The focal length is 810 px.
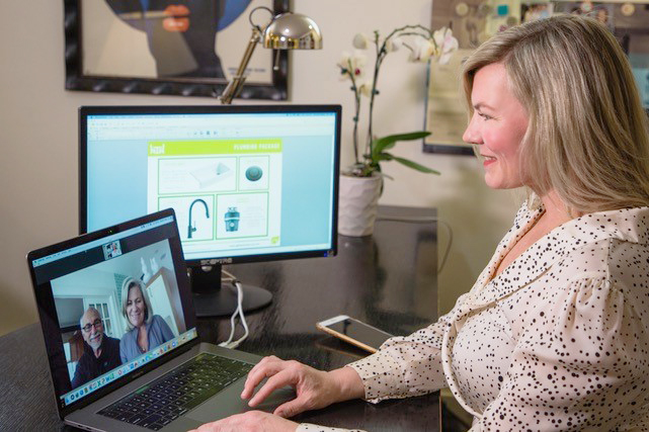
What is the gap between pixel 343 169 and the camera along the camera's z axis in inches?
90.1

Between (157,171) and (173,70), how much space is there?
102 centimetres

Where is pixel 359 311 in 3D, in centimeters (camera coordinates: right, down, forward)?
(7, 20, 167)

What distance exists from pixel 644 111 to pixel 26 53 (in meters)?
2.08

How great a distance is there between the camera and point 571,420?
1.01 m

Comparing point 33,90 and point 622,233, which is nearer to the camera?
point 622,233

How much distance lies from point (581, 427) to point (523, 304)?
0.60ft

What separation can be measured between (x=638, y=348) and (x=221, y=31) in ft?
5.91

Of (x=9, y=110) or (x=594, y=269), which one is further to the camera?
(x=9, y=110)

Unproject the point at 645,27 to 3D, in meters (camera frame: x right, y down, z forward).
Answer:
(0.89, -0.52, 2.25)

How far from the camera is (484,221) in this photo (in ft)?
8.25

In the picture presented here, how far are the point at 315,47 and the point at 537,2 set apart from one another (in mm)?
795

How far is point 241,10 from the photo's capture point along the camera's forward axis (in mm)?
2465

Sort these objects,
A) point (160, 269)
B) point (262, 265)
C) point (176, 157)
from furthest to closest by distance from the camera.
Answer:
point (262, 265)
point (176, 157)
point (160, 269)

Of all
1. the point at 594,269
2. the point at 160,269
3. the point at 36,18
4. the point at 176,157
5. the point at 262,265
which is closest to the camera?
the point at 594,269

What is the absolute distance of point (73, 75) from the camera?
102 inches

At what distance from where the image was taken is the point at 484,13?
2330 mm

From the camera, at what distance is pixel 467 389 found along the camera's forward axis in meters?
1.27

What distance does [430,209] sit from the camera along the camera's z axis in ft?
8.20

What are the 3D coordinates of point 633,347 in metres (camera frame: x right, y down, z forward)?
(0.38, 0.16, 1.00)

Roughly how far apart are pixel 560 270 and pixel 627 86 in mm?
280

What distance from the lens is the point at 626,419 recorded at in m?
1.09

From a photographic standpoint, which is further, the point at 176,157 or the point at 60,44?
the point at 60,44
